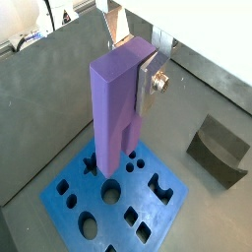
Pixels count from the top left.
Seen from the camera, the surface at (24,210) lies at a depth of 36.0 cm.
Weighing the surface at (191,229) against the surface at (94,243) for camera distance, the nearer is the surface at (94,243).
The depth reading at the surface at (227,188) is 38.7 cm.
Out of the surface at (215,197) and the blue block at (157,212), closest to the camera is the blue block at (157,212).
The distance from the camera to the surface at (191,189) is 38.8 cm.
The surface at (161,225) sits 30.3 cm from the camera.
